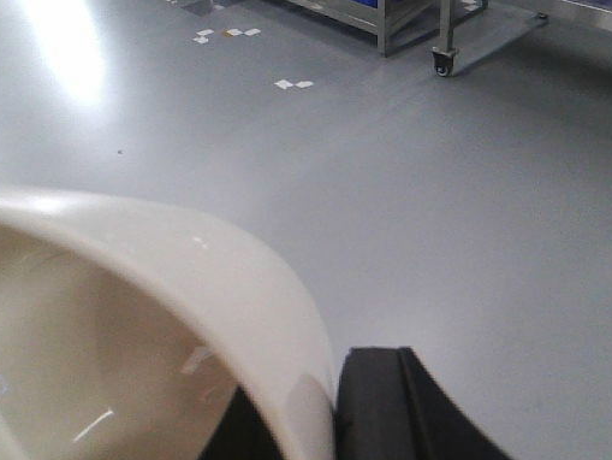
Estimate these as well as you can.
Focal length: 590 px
Along the camera's viewing axis, the spot at pixel (492, 37) is 238 centimetres out.
Measured in 3D, the distance from the spot at pixel (130, 51) to the spot at pixel (492, 37) is 148 centimetres.
Measured point to point, the spot at pixel (126, 96) and the spot at pixel (41, 80) are 41 centimetres apart.
From the look of it, the spot at pixel (130, 51) is 250 centimetres from the camera.
